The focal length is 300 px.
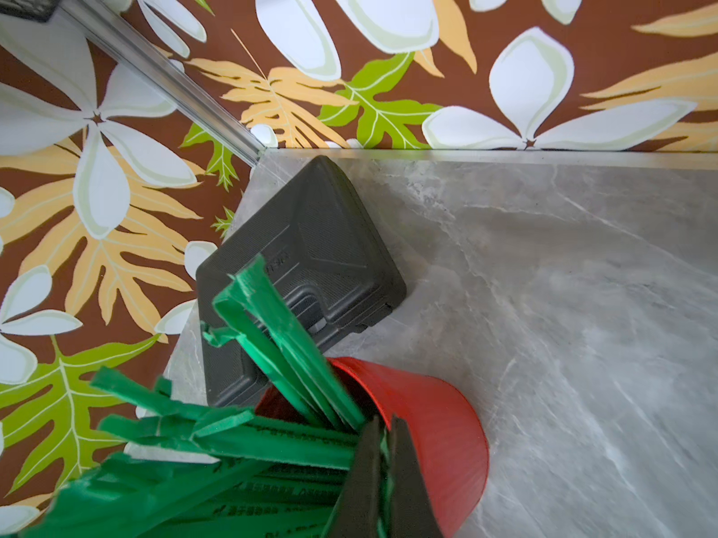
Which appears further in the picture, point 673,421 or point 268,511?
point 673,421

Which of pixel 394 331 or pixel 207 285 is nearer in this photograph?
pixel 394 331

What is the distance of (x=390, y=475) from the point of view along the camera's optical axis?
7.3cm

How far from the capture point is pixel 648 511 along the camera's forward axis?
0.177 m

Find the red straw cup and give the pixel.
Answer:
(436, 429)

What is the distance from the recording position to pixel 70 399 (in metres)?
0.460

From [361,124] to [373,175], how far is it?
0.068m

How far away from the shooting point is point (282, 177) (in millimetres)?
497

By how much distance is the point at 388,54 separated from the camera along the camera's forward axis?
0.915 ft

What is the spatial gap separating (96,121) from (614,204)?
0.602m

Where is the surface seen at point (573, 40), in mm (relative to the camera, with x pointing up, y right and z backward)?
(150, 150, -203)

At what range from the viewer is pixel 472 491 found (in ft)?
0.663

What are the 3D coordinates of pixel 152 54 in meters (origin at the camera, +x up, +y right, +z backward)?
(0.274, -0.281, -0.428)

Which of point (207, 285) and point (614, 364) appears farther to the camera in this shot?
point (207, 285)

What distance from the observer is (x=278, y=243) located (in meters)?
0.336

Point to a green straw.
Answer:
(327, 447)

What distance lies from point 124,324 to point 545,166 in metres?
0.607

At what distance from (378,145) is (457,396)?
0.321 metres

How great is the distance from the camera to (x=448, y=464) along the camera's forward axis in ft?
0.561
